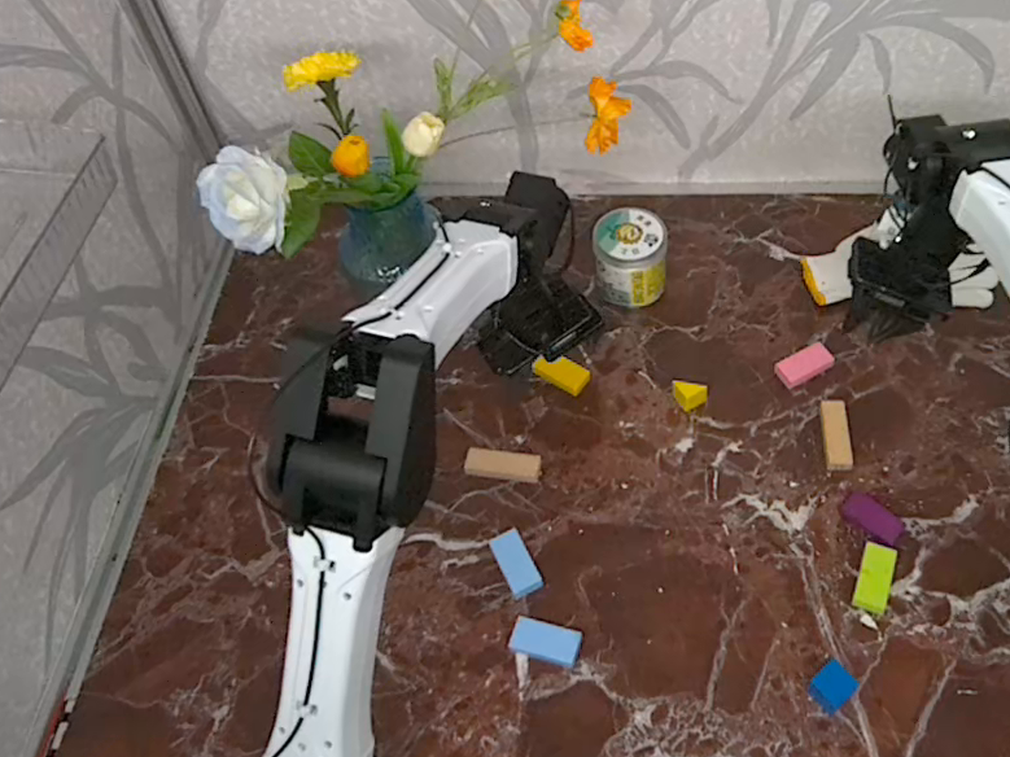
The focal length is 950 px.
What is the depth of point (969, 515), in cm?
95.1
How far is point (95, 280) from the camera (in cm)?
98.6
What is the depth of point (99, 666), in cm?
85.9
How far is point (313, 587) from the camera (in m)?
0.625
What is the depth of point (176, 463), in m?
0.996
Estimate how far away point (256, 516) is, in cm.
95.0
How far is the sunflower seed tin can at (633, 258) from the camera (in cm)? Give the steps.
True size ≈ 12.3 cm
Endpoints: (633, 205), (633, 311)
Size in pixels = 311 - 205 = 106 px
Distance from the camera = focal length · true size / size in pixels = 950 · 12.3 / 106 = 110.2 cm
